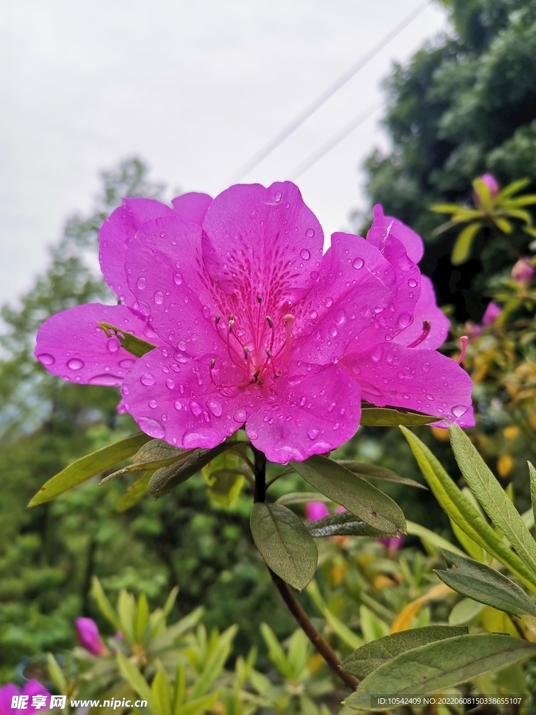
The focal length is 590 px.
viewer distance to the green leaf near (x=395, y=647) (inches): 5
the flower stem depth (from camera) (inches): 6
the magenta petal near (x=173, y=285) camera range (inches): 6
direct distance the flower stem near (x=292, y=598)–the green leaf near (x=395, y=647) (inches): 1
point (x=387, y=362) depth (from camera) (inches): 5
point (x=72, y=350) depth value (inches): 6
